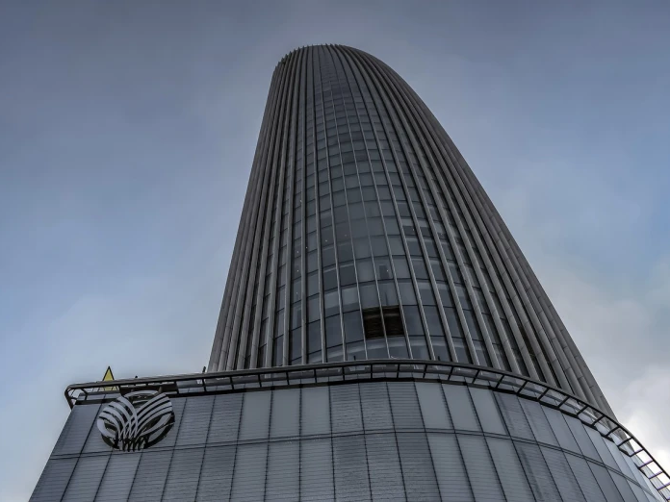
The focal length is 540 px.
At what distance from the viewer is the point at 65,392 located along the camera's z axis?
102 feet

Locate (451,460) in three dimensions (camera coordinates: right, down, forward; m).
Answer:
(5.74, 10.27, 26.47)

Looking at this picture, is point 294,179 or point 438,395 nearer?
point 438,395

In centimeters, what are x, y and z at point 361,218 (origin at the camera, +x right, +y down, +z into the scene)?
(267, -325, 5431)

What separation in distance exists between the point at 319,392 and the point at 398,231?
81.5 feet

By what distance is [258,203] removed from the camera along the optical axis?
6890cm

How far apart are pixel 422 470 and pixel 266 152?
61.5m

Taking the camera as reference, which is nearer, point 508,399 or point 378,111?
point 508,399

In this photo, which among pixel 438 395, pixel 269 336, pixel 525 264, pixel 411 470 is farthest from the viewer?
pixel 525 264

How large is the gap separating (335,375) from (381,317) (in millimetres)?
12241

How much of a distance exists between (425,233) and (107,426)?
33891 millimetres

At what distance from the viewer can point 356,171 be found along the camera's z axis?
203 ft

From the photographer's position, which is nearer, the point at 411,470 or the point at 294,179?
the point at 411,470

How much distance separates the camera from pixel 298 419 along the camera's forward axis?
29022 millimetres

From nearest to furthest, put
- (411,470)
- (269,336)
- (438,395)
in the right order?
(411,470)
(438,395)
(269,336)

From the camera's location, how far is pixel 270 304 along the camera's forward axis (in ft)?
163

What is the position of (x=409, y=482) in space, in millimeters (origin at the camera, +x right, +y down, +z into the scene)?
(3458, 10725, 25008)

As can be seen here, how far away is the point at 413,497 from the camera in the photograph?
24.3 metres

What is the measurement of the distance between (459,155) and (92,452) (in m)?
60.9

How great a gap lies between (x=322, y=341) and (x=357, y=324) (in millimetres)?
3158

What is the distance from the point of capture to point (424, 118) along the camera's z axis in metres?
79.4

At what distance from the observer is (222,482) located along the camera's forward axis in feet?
84.7

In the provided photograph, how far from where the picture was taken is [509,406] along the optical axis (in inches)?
1219
